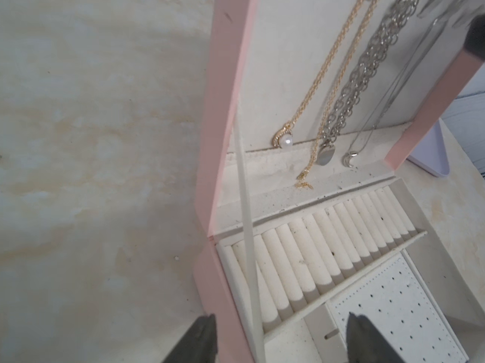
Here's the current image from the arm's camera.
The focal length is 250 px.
Pushing the jewelry box at [309, 246] to the lid at [279, 18] moves it, in depth from the camera, closer
In image terms, to be aligned with the gripper, the jewelry box at [309, 246] must travel to the left.
Sliding the jewelry box at [309, 246] over to the lid at [279, 18] would move it in the image in this vertical direction: up.
